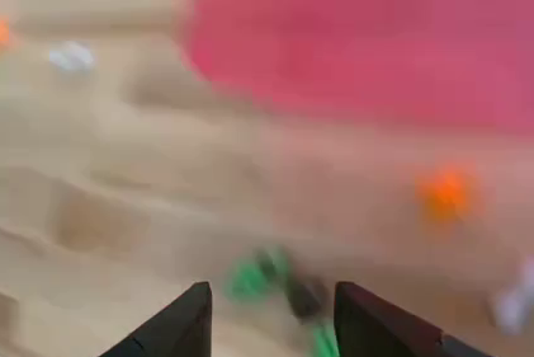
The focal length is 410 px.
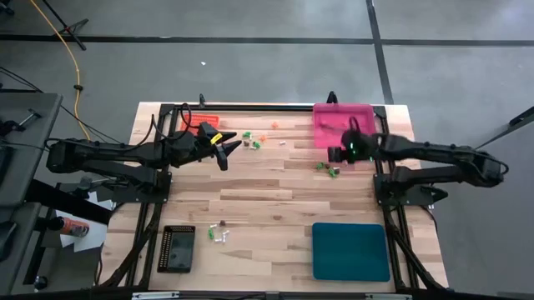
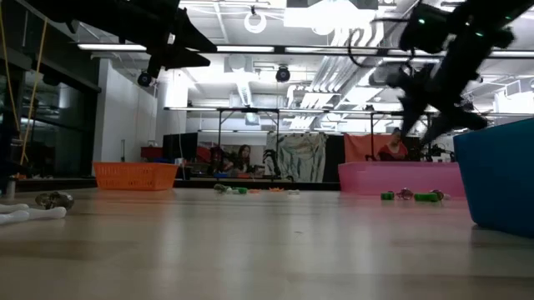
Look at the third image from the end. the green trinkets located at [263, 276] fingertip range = 9 centimetres
